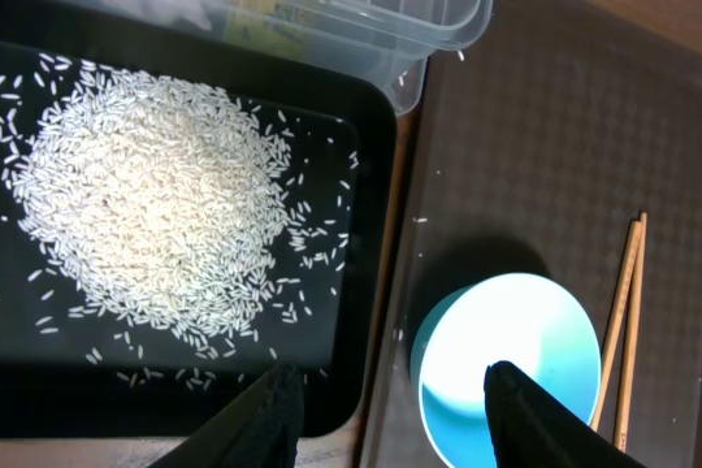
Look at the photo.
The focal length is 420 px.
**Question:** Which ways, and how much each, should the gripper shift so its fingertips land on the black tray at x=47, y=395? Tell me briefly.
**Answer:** Go 17.0 cm to the left, 9.1 cm down and 8.0 cm forward.

